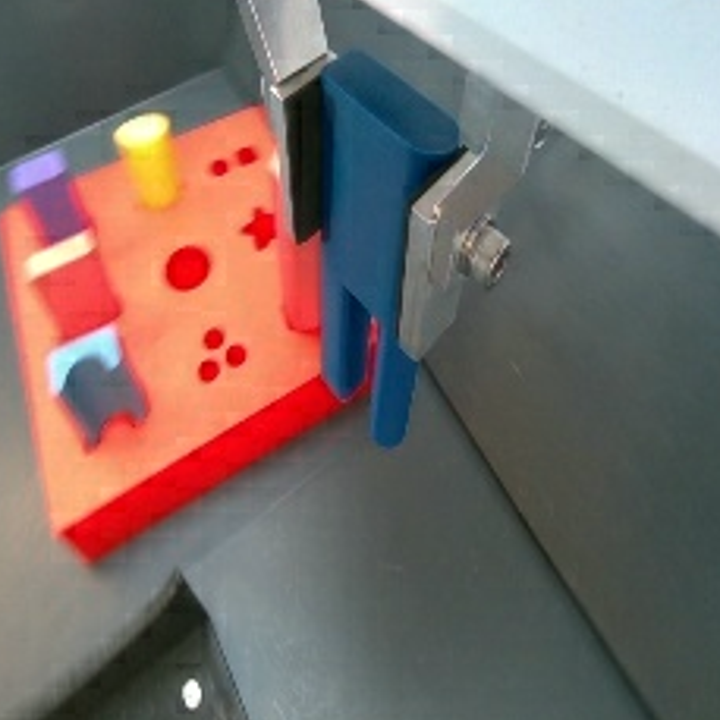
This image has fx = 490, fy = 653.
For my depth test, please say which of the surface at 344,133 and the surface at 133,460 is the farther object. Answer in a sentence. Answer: Of the surface at 344,133 and the surface at 133,460, the one sitting further away is the surface at 133,460.
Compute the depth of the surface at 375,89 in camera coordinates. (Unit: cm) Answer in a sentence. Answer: The range from the camera to the surface at 375,89 is 12.0 cm.
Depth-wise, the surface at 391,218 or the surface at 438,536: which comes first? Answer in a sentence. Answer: Out of the surface at 391,218 and the surface at 438,536, closest to the camera is the surface at 391,218.
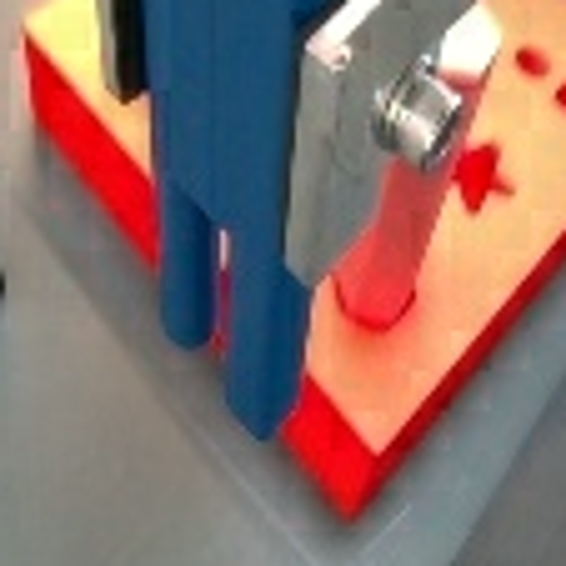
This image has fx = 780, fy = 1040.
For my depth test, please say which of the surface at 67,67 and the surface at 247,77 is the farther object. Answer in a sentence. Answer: Of the surface at 67,67 and the surface at 247,77, the one sitting further away is the surface at 67,67.
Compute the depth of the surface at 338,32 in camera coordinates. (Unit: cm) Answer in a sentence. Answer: The range from the camera to the surface at 338,32 is 10.7 cm.
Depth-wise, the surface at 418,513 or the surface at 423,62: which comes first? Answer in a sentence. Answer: Out of the surface at 418,513 and the surface at 423,62, closest to the camera is the surface at 423,62.
